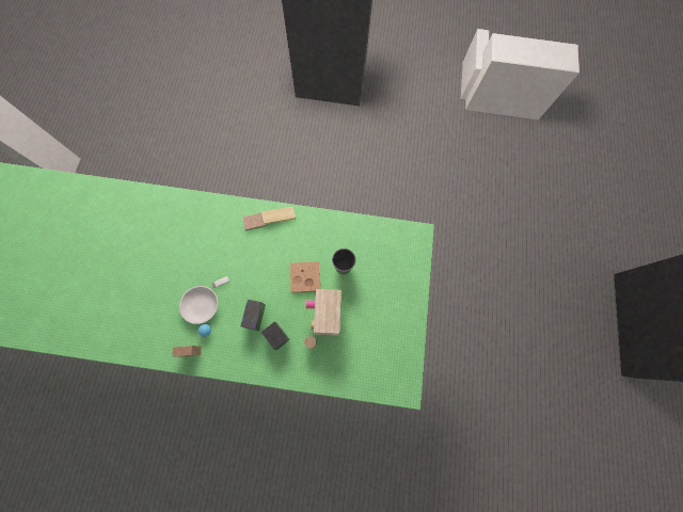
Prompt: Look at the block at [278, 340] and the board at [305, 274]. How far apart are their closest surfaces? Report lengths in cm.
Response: 10

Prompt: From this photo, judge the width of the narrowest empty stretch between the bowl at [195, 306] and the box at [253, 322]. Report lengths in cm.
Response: 9

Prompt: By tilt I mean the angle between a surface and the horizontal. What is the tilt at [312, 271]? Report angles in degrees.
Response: 0

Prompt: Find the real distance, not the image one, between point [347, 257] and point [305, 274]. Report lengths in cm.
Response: 14

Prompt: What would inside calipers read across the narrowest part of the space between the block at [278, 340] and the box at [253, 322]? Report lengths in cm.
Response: 2

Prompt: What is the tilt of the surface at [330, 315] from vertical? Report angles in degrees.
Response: 90

